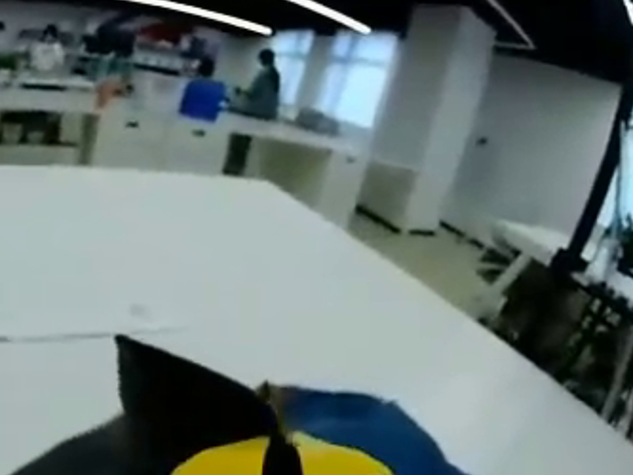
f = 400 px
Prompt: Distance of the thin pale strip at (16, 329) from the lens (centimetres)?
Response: about 27.8 cm

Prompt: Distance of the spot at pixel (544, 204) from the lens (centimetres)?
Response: about 399.2 cm

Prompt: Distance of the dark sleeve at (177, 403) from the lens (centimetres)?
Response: about 12.9 cm

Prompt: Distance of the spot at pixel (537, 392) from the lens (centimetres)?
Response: about 44.5 cm

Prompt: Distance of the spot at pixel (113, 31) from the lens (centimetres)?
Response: about 480.0 cm

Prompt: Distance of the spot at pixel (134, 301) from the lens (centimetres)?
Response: about 38.6 cm

